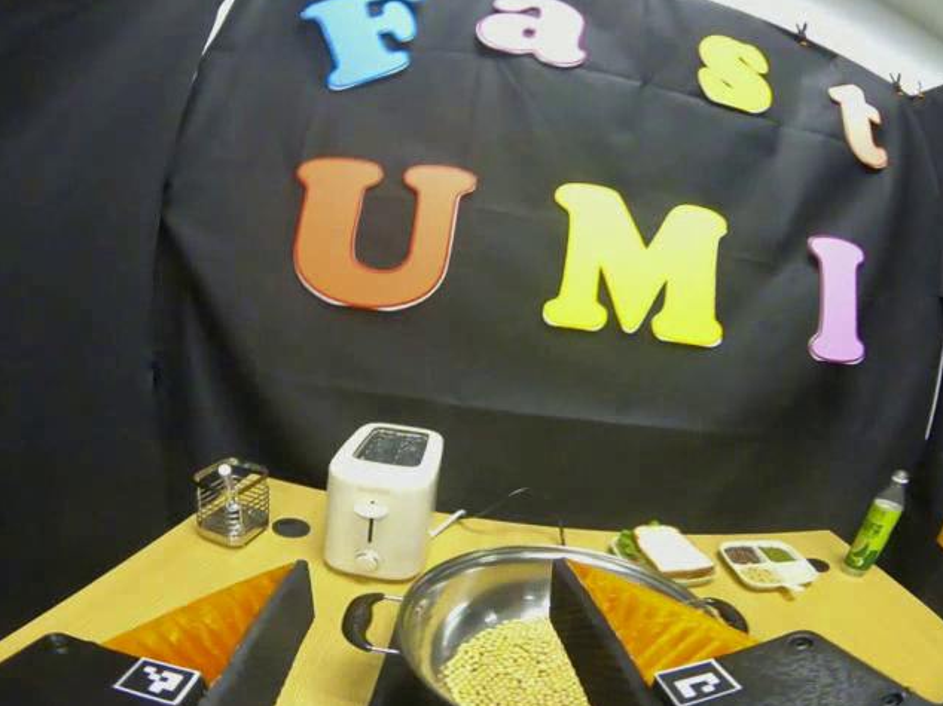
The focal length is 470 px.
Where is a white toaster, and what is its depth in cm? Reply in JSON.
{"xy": [384, 498], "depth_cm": 48.1}
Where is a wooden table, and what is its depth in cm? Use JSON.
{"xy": [150, 581], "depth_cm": 38.3}
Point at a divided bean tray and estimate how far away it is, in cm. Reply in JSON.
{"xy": [765, 559], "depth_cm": 55.6}
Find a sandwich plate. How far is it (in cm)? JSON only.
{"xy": [668, 549], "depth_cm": 57.6}
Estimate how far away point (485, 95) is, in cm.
77.4
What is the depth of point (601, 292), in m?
0.789
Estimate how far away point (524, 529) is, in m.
0.701
